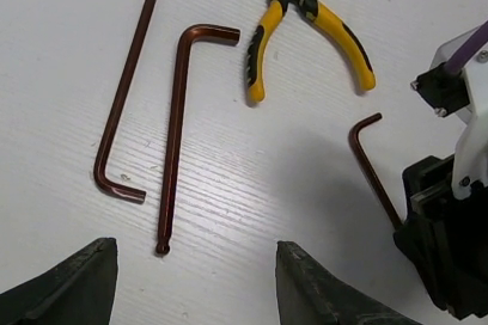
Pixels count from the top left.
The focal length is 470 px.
If we only count the gripper's forward direction, how far is the copper-brown L-shaped hex key at (211, 32) from the fingertips? Tell me briefly.
About 24.1 centimetres along the axis.

Where is the copper-brown L-shaped hex key at (211, 32) left-right relative to the gripper fingers, and how far? Tell me briefly.
For the copper-brown L-shaped hex key at (211, 32): 0.4 centimetres right.

